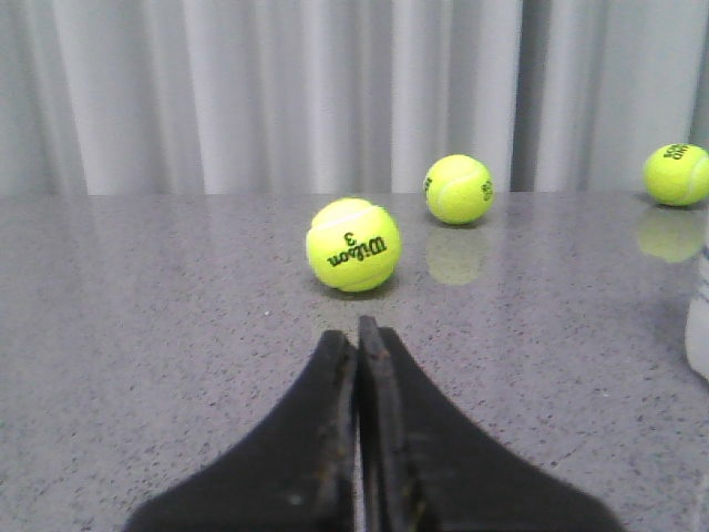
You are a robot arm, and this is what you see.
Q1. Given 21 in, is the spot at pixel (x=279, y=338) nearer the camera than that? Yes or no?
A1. yes

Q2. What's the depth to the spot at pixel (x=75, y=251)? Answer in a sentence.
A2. The spot at pixel (x=75, y=251) sits about 19.7 in away.

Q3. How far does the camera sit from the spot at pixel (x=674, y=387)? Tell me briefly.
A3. Looks like 11.1 in.

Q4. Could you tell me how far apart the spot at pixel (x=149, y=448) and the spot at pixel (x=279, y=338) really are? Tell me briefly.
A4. Straight line: 4.2 in.

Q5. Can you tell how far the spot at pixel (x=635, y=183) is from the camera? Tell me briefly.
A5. Approximately 26.6 in.

